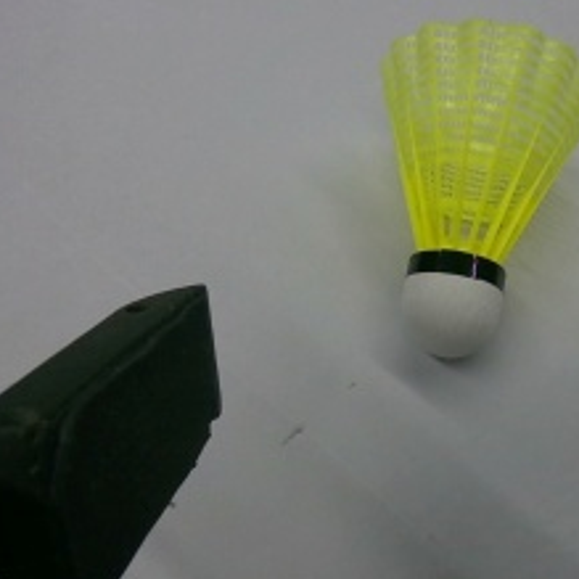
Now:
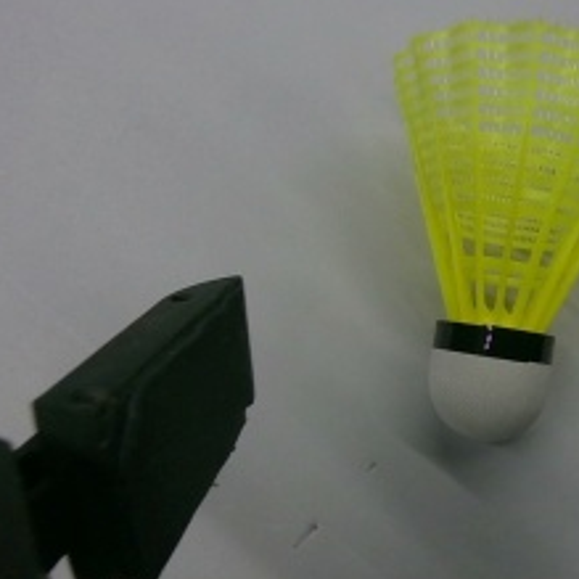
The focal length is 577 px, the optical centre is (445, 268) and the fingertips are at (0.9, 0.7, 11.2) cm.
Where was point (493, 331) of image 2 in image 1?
[452, 253]
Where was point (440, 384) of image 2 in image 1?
[409, 301]
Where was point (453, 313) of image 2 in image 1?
[420, 245]
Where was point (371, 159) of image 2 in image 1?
[367, 160]
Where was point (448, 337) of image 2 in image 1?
[416, 264]
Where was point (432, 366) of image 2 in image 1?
[404, 291]
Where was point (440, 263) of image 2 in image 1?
[412, 210]
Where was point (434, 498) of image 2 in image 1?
[404, 411]
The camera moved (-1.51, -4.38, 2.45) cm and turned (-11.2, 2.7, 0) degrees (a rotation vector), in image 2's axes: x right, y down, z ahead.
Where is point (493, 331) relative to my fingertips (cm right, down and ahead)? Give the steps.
Match in image 1: (452, 253)
Lens distortion: small
Without the rotation = (452, 253) rotated by (11.2, -2.7, 0) degrees = (425, 138)
Disparity in y = 138 - 331 = -193 px
Pixels from centre = 138 - 268 = -130 px
Depth = (focal length × move down - pixels from centre × move ahead) / disparity = (577 × (-4.38) - (-130) × 2.45) / (-193) = (-2527.26 - (-318.5)) / (-193) = -2208.76 / (-193) = 11.4 cm
Right of the camera = (x - centre x) × depth / focal length = (493 - 445) × 11.4 / 577 = 0.9 cm
Down from the camera = (y - centre y) × depth / focal length = (331 - 268) × 11.4 / 577 = 1.2 cm
From the fingertips = (right, down, depth) - fingertips = (0.9, 1.2, 11.4) - (0.9, 0.7, 11.2) = (0.0, 0.5, 0.2) cm
Between the fingers? yes
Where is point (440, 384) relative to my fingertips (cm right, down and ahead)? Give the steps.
Match in image 1: (409, 301)
Lens distortion: small
Without the rotation = (409, 301) rotated by (11.2, -2.7, 0) degrees = (381, 188)
Disparity in y = 188 - 384 = -196 px
Pixels from centre = 188 - 268 = -80 px
Depth = (focal length × move down - pixels from centre × move ahead) / disparity = (577 × (-4.38) - (-80) × 2.45) / (-196) = (-2527.26 - (-196)) / (-196) = -2331.26 / (-196) = 11.9 cm
Right of the camera = (x - centre x) × depth / focal length = (440 - 445) × 11.9 / 577 = -0.1 cm
Down from the camera = (y - centre y) × depth / focal length = (384 - 268) × 11.9 / 577 = 2.4 cm
From the fingertips = (right, down, depth) - fingertips = (-0.1, 2.4, 11.9) - (0.9, 0.7, 11.2) = (-1.0, 1.7, 0.7) cm
Between the fingers? no
